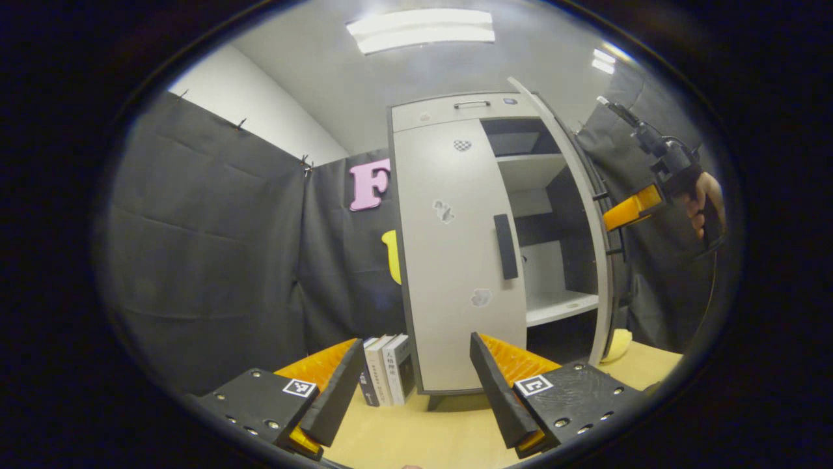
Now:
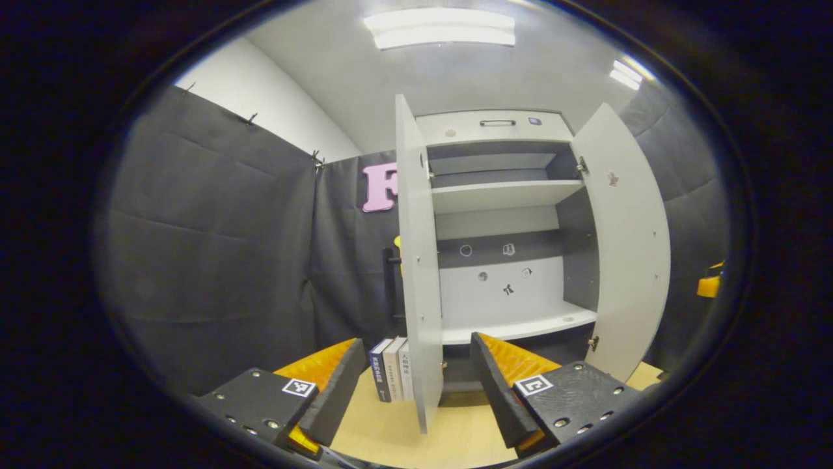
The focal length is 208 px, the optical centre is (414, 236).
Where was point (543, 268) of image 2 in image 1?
[539, 254]
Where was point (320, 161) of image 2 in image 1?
[309, 165]
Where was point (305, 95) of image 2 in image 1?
[294, 103]
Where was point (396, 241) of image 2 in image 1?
[384, 238]
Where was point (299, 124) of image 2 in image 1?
[289, 130]
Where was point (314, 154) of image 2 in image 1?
[302, 158]
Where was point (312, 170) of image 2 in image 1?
[301, 173]
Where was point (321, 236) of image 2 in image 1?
[310, 236]
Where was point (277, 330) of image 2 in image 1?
[266, 332]
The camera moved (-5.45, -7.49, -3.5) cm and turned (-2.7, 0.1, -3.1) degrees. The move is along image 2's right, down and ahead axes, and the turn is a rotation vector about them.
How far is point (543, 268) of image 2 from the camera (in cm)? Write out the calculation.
Same point in image 1: (539, 254)
Lens distortion: too large to triangulate
Estimated depth: about 70.0 cm
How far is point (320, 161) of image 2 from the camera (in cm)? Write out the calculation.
Same point in image 1: (309, 165)
Lens distortion: too large to triangulate
Estimated depth: about 123.3 cm
